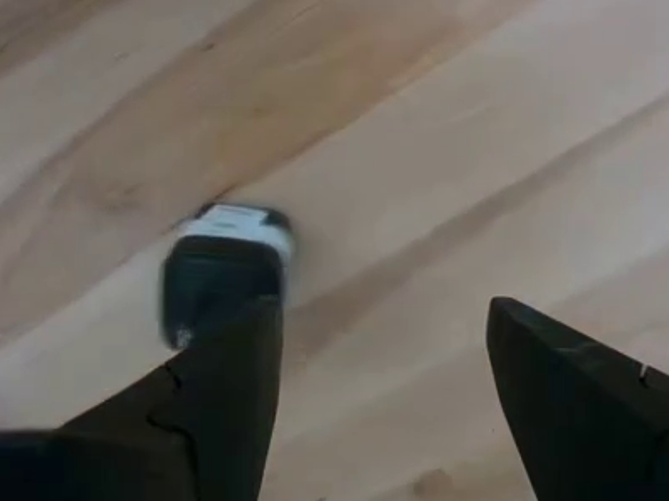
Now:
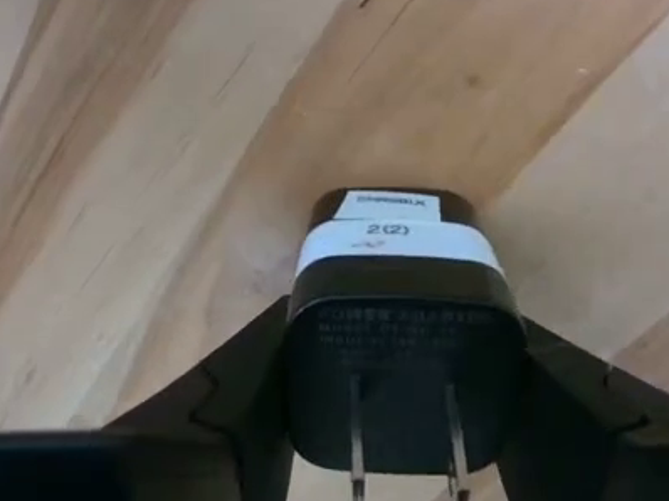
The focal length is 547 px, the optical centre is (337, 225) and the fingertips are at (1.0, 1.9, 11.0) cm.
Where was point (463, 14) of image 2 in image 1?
[262, 74]
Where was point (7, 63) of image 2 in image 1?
out of view
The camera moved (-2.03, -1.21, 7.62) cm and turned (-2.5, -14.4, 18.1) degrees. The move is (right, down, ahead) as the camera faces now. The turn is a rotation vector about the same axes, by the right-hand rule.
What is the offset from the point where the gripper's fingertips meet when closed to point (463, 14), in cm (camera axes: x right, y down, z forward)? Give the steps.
In image 1: (262, 74)
Lens distortion: small
With the camera's turn undone = (262, 74) rotated by (2.5, 14.4, -18.1) degrees = (351, 60)
Shift in x = 351 - 463 = -112 px
Pixels from centre = 351 - 337 = 14 px
Depth = (focal length * move right - pixels from centre * move ahead) / shift = (547 * (-2.03) - 14 * 7.62) / (-112) = (-1110.41 - 106.68) / (-112) = -1217.09 / (-112) = 10.9 cm
Right of the camera = (x - centre x) * depth / focal length = (463 - 337) * 10.9 / 547 = 2.5 cm
Down from the camera = (y - centre y) * depth / focal length = (14 - 225) * 10.9 / 547 = -4.2 cm
From the fingertips = (right, down, depth) - fingertips = (2.5, -4.2, 10.9) - (1.0, 1.9, 11.0) = (1.5, -6.1, -0.1) cm
Between the fingers? no
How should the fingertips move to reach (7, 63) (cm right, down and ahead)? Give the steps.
In image 1: out of view, so can't triangulate
Depth ≈ 10.3 cm
Right of the camera = (x - centre x) * depth / focal length = (7 - 337) * 10.3 / 547 = -6.2 cm
Down from the camera = (y - centre y) * depth / focal length = (63 - 225) * 10.3 / 547 = -3.1 cm
From the fingertips = (right, down, depth) - fingertips = (-6.2, -3.1, 10.3) - (1.0, 1.9, 11.0) = (-7.2, -5.0, -0.7) cm
Between the fingers? no
